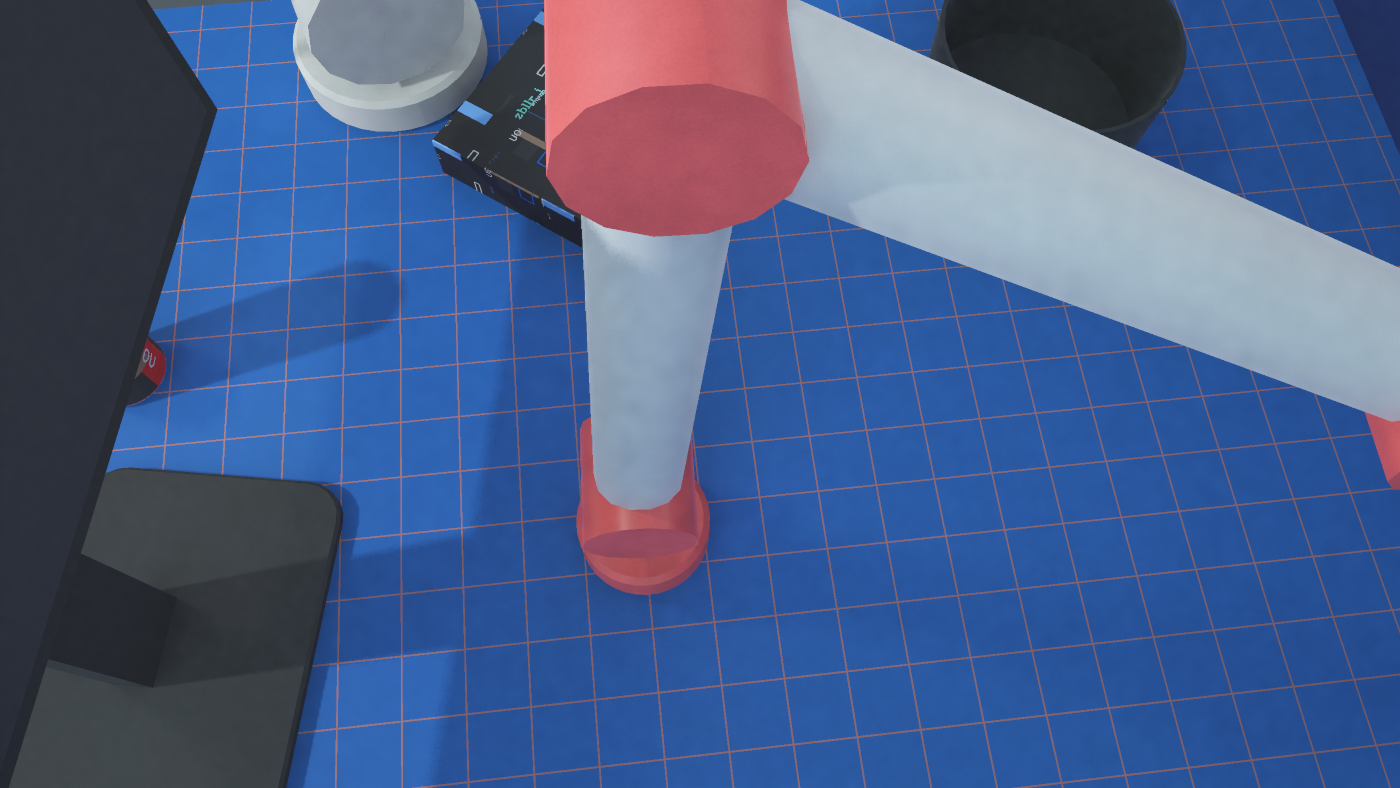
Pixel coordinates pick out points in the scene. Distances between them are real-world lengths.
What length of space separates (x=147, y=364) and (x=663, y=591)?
375mm

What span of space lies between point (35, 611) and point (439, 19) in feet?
1.493

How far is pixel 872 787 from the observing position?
63.9 centimetres

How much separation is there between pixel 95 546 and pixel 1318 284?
688 mm

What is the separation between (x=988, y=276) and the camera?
77.3cm

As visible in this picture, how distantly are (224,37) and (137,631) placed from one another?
1.580 feet

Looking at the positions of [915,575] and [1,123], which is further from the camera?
[915,575]

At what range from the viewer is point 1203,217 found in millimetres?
309

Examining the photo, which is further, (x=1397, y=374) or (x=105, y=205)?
(x=105, y=205)

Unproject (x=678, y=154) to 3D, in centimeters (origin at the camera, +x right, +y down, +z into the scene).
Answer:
(-0.5, -5.7, 25.4)

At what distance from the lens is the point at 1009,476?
715 mm

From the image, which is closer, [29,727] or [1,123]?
[1,123]

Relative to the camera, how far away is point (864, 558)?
2.273ft

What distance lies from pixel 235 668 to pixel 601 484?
279 mm

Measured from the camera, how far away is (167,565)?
67.6cm

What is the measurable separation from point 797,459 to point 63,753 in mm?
482

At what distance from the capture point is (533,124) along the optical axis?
0.770m

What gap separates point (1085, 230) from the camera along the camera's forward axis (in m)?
0.296

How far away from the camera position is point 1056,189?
289 mm

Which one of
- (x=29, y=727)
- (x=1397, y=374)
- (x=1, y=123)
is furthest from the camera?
(x=29, y=727)

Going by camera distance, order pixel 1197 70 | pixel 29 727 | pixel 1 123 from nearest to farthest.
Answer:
pixel 1 123, pixel 29 727, pixel 1197 70

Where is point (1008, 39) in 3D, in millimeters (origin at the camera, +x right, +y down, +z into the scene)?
(246, -283, 851)

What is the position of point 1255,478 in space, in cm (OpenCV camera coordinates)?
(37.3, 5.7, 71.6)
